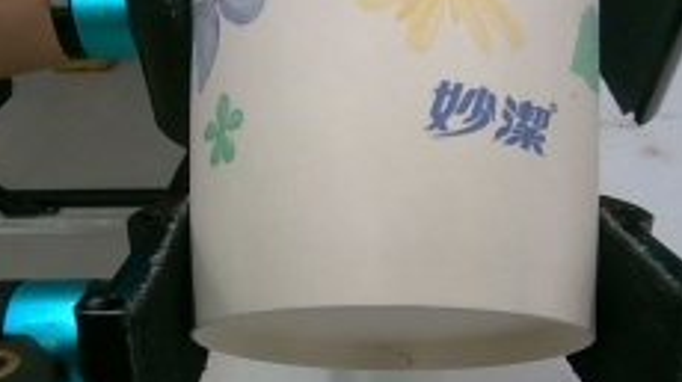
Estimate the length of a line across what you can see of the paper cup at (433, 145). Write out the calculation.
Real size ≈ 5.6 cm
Edges: (194, 145), (594, 145)
Size in pixels = 594 - 194 = 400 px
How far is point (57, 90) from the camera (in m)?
2.225
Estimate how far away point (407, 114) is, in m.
0.077
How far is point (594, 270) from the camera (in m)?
0.093
